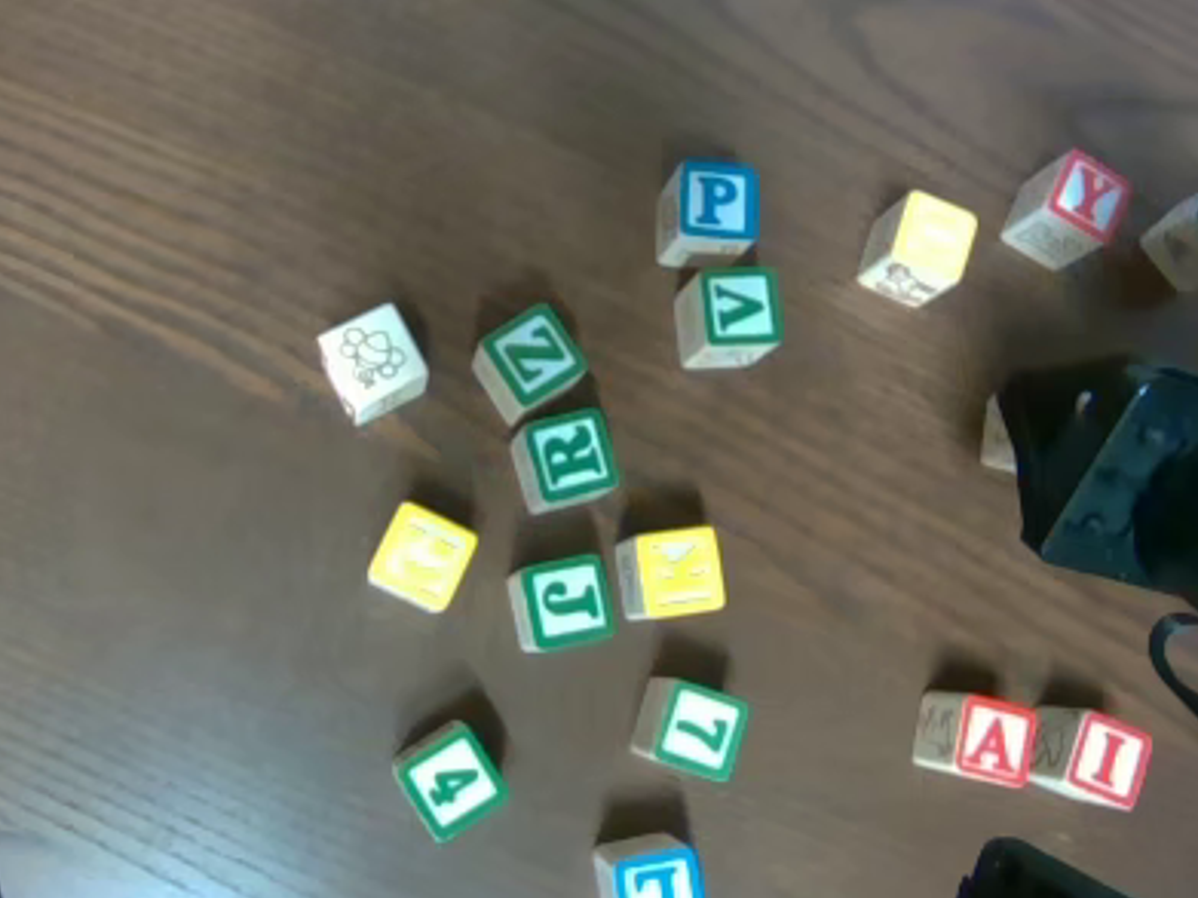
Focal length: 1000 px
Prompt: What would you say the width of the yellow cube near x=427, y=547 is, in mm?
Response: Just about 30 millimeters.

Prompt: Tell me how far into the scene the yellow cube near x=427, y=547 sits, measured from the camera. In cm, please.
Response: The camera is 35 centimeters from the yellow cube near x=427, y=547.

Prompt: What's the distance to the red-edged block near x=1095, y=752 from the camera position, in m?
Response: I'd say 0.37 meters.

